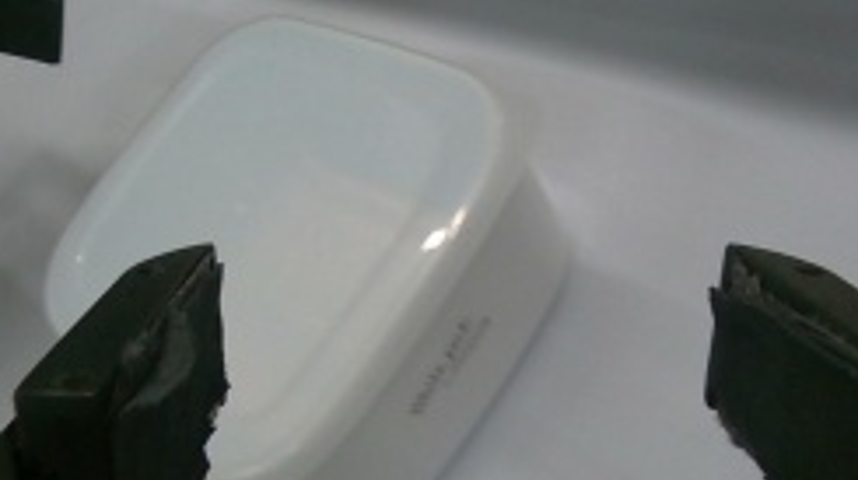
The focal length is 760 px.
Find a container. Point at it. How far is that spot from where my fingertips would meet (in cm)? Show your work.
Where the fingertips would meet: pixel (461, 296), depth ≈ 11.2 cm
Container: pixel (309, 236), depth ≈ 17.8 cm
Forward = object depth − fingertip depth = 17.8 − 11.2 = 6.6 cm
Right of the fingertips ≈ -3.0 cm
Down from the fingertips ≈ -1.0 cm
Total distance = √(forward² + right² + down²) = √(6.6² + (-3.0)² + (-1.0)²) = 7.3 cm
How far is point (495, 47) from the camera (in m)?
0.27
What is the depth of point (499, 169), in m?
0.16
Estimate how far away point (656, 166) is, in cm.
21.8
